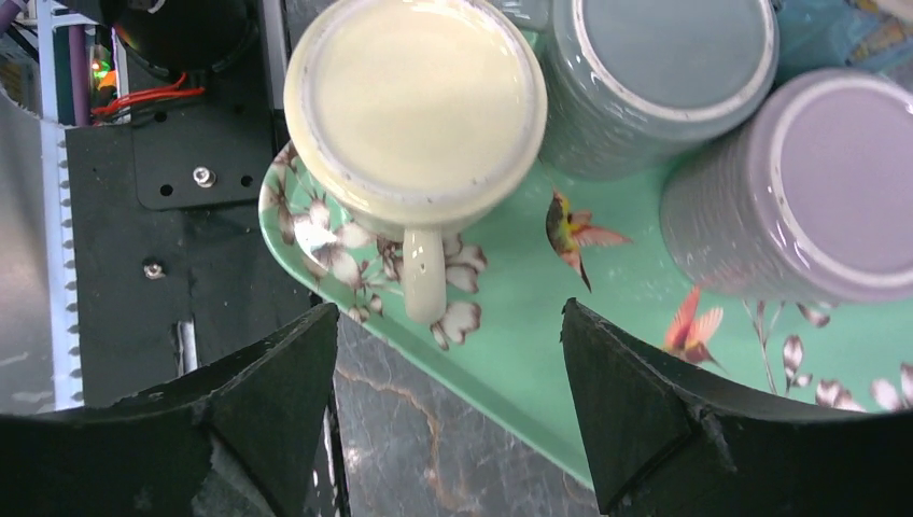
Operator: Would the centre of the photo get closer to the green tray at pixel [823, 355] if the green tray at pixel [823, 355] were nudged slightly leftward?
Robot: Yes
Operator: Bucketing x into two bins where bin 0 is the left half, which does the part of the green tray at pixel [823, 355] fall in, column 0 or column 1?
Robot: Column 1
